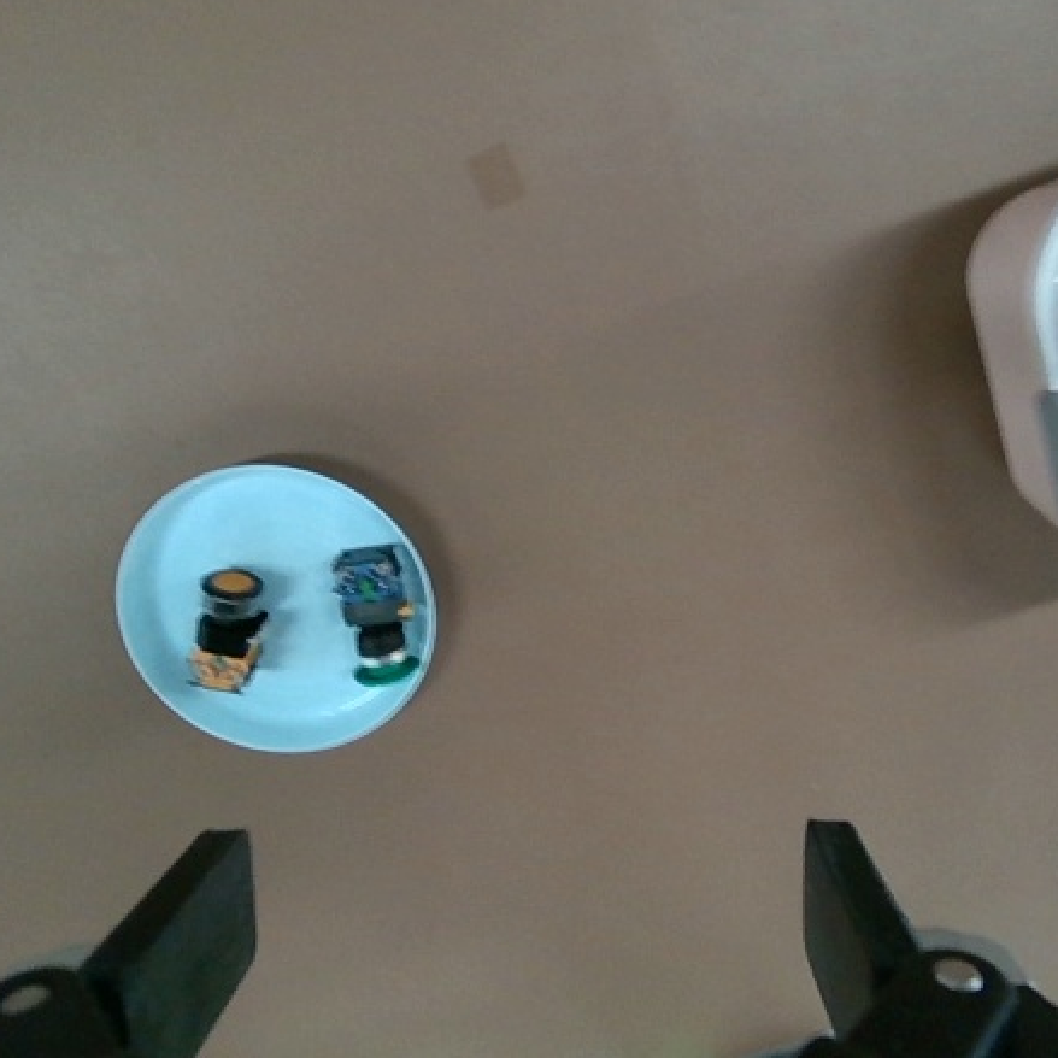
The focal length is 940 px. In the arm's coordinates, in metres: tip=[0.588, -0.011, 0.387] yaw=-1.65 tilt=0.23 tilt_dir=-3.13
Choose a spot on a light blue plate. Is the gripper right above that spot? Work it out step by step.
Light blue plate: at (278, 521)
Where the gripper would land: (559, 387)
Gap right in the picture ≈ -0.168 m
Gap up in the picture ≈ -0.074 m
Picture right, in the arm's axes = (cos(yaw), sin(yaw)) = (cos(-1.65), sin(-1.65)) = (-0.079, -0.997)
Picture up, in the arm's axes = (-sin(yaw), cos(yaw)) = (0.997, -0.079)
Move = gap right × picture right + gap up × picture up = -0.168 × (-0.079, -0.997) + (-0.074) × (0.997, -0.079) = (-0.061, 0.173) m
Target = tip + move = (0.588, -0.011) + (-0.061, 0.173) = (0.527, 0.162) m
Length of the move = √((-0.061)² + 0.173²) = 0.183 m
Lined up (within 0.02 m)? 0.183 ≥ 0.02, so no
